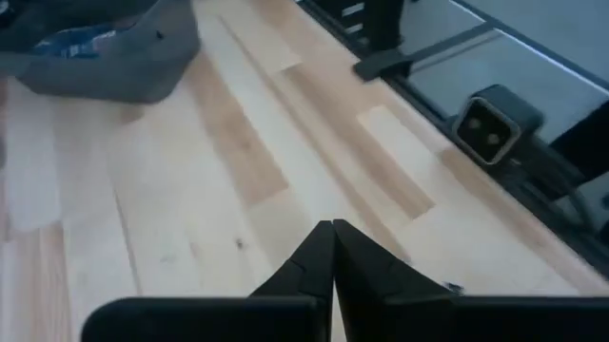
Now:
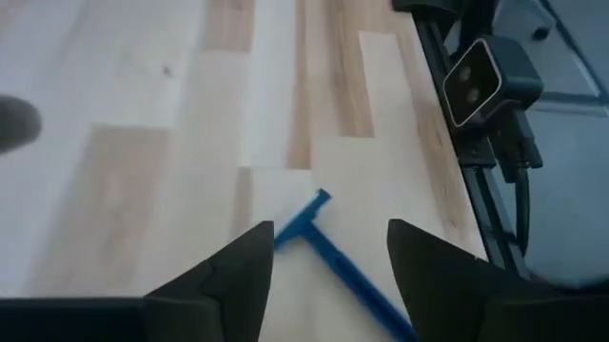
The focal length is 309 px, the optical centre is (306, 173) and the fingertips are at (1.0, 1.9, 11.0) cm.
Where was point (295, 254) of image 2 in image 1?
out of view
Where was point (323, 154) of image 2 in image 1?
[412, 245]
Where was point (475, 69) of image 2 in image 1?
[482, 119]
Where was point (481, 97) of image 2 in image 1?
[500, 139]
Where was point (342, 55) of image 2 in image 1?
[360, 146]
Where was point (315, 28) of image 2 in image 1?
[322, 133]
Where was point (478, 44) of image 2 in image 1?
[477, 100]
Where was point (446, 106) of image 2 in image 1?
[468, 149]
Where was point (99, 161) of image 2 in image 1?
out of view
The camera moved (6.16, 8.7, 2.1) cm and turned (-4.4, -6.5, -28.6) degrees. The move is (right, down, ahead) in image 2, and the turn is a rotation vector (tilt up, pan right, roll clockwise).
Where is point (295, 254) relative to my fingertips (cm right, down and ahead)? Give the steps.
Match in image 1: out of view, so can't triangulate
Estimated depth ≈ 17.6 cm
Right of the camera = (x − centre x) × depth ÷ focal length = (295 − 306) × 17.6 ÷ 309 = -0.6 cm
Down from the camera = (y − centre y) × depth ÷ focal length = (254 − 173) × 17.6 ÷ 309 = 4.6 cm
From the fingertips = (right, down, depth) − fingertips = (-0.6, 4.6, 17.6) − (1.0, 1.9, 11.0) = (-1.6, 2.7, 6.6) cm
Between the fingers? no
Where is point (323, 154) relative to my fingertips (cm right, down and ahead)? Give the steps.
Match in image 1: (412, 245)
Lens distortion: small
Without the rotation = (412, 245) rotated by (4.4, 6.5, 28.6) degrees = (405, 275)
Shift in y = 275 − 154 = 121 px
Pixels from centre = 275 − 173 = 102 px
Depth = (focal length × move down − pixels from centre × move ahead) ÷ shift = (309 × 8.7 − 102 × 2.1) ÷ 121 = (2688.3 − 214.2) ÷ 121 = 2474.1 ÷ 121 = 20.4 cm
Right of the camera = (x − centre x) × depth ÷ focal length = (323 − 306) × 20.4 ÷ 309 = 1.1 cm
Down from the camera = (y − centre y) × depth ÷ focal length = (154 − 173) × 20.4 ÷ 309 = -1.3 cm
From the fingertips = (right, down, depth) − fingertips = (1.1, -1.3, 20.4) − (1.0, 1.9, 11.0) = (0.1, -3.2, 9.4) cm
Between the fingers? no
